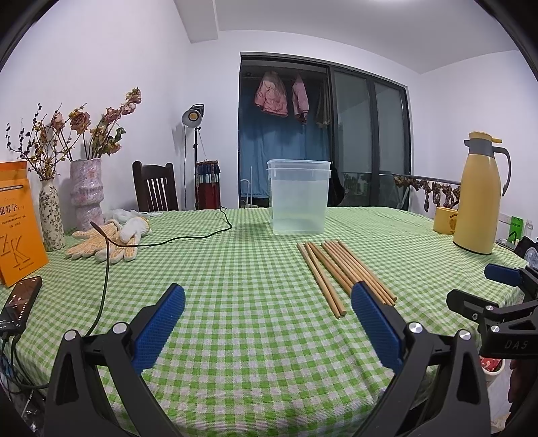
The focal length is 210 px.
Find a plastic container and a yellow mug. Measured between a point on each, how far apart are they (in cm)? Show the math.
Plastic container: pixel (298, 182), depth ~ 45.9 cm
Yellow mug: pixel (439, 226), depth ~ 48.2 cm
Offset in the image plane ~ 48.8 cm
Depth offset = 48.2 - 45.9 = 2.3 cm
Total distance = sqrt(offset in the image plane**2 + depth offset**2) = sqrt(48.8**2 + 2.3**2) = 48.9 cm
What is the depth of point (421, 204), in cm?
234.7
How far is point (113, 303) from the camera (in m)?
0.198
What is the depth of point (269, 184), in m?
0.487
